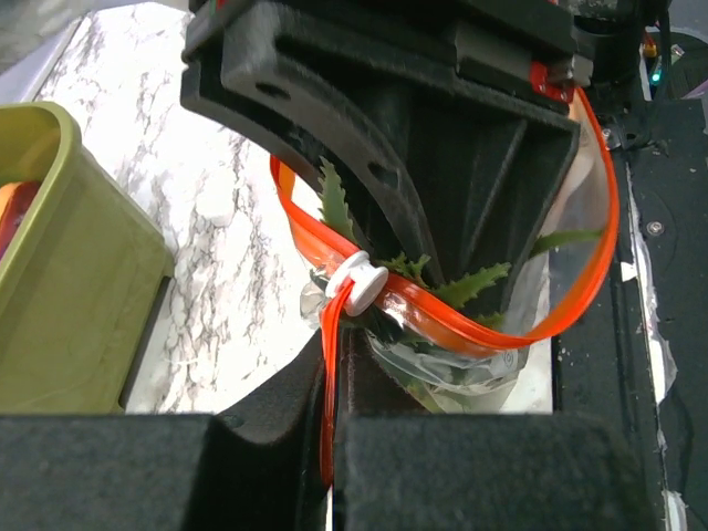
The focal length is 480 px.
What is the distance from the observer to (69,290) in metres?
0.348

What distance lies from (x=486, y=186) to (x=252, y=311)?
333 mm

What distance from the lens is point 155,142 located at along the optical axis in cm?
59.0

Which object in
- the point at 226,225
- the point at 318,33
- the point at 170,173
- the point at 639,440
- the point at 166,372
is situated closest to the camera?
the point at 318,33

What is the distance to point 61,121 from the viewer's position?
359mm

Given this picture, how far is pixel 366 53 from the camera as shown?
0.100 m

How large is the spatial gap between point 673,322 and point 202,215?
43.5 cm

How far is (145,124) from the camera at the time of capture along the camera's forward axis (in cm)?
61.2

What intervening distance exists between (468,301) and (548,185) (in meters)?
0.041

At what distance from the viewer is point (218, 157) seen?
0.545m

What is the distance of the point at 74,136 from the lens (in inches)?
13.77

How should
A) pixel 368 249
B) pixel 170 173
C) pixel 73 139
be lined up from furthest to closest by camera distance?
pixel 170 173, pixel 73 139, pixel 368 249

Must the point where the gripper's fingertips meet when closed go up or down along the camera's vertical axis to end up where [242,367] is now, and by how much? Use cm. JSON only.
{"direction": "down", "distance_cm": 6.7}

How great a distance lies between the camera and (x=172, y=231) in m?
0.510

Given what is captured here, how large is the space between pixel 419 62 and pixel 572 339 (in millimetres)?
302

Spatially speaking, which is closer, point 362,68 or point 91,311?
point 362,68

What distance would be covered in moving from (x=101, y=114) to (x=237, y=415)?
0.694m

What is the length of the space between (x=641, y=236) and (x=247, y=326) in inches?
13.21

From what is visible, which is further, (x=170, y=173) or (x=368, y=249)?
(x=170, y=173)

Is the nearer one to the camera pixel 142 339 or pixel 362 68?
pixel 362 68

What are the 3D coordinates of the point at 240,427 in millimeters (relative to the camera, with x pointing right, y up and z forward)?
(-16, -24, 70)

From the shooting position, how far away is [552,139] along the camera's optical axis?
0.137 metres

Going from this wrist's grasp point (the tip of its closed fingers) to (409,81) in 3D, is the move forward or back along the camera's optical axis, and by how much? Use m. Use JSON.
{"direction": "back", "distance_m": 0.041}

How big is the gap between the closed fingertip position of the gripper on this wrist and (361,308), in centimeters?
2.6

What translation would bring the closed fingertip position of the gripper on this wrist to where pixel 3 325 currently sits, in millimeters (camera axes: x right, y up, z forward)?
(-213, -17, 149)

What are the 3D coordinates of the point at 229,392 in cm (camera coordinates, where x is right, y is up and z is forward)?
(-10.5, -10.7, 40.3)

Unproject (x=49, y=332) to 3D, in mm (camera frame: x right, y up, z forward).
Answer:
(-211, -46, 332)
